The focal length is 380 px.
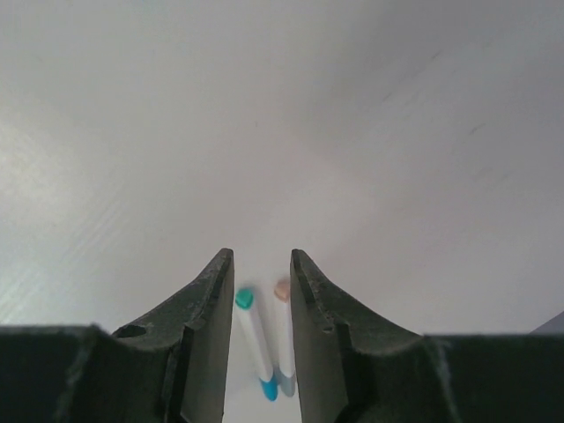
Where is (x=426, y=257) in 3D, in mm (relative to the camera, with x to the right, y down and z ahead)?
(104, 33, 278)

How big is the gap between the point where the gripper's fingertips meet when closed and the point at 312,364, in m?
0.071

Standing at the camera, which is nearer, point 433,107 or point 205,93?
point 205,93

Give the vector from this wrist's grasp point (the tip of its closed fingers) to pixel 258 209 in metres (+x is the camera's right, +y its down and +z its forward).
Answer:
(-0.006, -0.018, 0.072)

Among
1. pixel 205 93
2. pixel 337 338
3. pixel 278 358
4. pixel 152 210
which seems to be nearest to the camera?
pixel 337 338

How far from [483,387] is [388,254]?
24.1 cm

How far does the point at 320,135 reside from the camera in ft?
0.673

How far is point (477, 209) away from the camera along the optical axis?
26.4 centimetres

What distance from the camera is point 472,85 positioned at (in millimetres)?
212

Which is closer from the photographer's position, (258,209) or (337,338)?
(337,338)

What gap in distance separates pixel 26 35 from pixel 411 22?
171mm

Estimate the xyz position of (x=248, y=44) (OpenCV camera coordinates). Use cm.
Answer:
(-1.6, -7.6, 17.2)

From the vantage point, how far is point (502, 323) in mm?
352

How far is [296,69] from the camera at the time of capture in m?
0.183

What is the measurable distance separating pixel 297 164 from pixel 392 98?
0.201 ft

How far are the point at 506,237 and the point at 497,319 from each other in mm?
101

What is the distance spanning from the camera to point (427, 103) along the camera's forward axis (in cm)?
21.1

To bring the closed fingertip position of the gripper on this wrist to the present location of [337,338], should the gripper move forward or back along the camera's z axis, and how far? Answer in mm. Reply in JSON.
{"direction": "back", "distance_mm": 82}

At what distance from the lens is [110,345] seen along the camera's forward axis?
0.118ft

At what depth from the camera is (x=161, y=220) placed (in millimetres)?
210

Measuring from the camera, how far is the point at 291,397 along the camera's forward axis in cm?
33.6

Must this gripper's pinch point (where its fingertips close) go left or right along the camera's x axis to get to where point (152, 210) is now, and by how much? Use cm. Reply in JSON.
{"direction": "left", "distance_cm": 6.3}

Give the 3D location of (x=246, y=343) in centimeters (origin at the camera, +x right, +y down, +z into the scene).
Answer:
(-2.7, 9.9, 28.5)

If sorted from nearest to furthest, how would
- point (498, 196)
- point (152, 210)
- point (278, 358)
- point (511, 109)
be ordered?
point (152, 210) < point (511, 109) < point (498, 196) < point (278, 358)

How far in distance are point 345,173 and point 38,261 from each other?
0.180 meters

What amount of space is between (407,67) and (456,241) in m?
0.139

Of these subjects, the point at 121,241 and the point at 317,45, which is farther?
the point at 121,241
